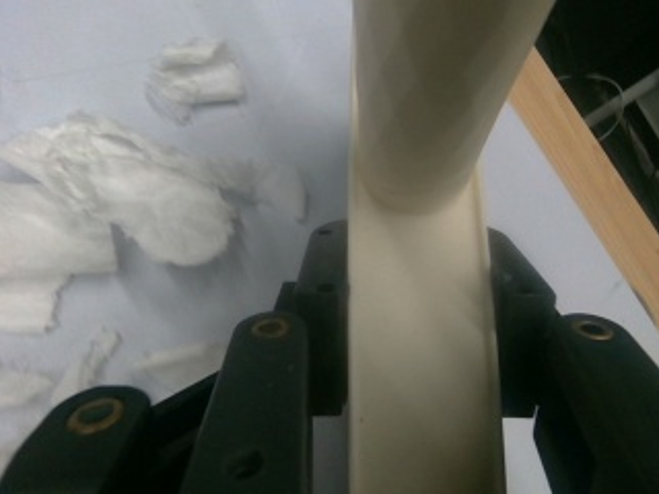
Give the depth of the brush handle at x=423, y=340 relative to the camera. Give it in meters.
0.081 m
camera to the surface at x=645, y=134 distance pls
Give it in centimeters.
129.8 cm
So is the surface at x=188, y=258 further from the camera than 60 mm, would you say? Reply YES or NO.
YES
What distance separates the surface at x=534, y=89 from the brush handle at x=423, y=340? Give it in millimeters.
265 mm
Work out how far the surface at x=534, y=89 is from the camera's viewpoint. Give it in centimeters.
28.5 cm
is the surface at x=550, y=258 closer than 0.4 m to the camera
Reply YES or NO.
YES
